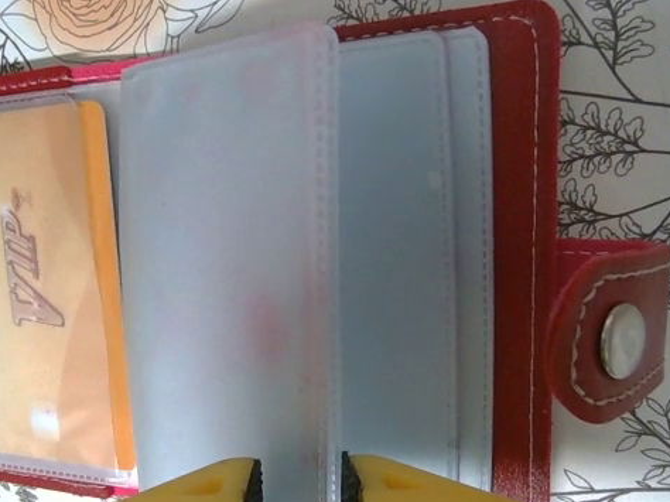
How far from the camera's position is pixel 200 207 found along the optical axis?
9.9 cm

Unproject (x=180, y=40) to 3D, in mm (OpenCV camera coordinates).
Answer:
(-34, -46, 120)

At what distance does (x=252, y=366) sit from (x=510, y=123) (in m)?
0.062

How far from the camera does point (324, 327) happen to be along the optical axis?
3.64 inches

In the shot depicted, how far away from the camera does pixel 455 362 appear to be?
0.103 m

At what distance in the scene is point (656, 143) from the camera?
0.329 ft

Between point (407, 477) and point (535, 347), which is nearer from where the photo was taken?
point (407, 477)

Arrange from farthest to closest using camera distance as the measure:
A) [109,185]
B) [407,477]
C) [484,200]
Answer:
[109,185], [484,200], [407,477]

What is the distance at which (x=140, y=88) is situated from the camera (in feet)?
0.338

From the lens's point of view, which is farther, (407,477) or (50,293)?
(50,293)

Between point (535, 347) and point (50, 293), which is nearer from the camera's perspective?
point (535, 347)

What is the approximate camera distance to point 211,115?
96mm

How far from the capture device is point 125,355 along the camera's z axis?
123 mm

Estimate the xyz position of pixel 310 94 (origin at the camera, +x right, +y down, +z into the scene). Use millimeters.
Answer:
(-4, -25, 88)

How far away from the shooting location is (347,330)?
105mm

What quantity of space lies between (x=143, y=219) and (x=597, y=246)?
0.272ft

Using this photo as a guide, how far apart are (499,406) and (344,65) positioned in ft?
0.227

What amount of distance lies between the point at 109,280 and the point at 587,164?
0.332 feet

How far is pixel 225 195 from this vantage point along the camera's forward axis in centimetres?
9.6

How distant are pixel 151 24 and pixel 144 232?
0.161 ft

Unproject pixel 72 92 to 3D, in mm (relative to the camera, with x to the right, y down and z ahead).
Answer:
(-59, -35, 120)

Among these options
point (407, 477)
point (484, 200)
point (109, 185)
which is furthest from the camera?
point (109, 185)

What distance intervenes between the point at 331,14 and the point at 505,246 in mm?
57
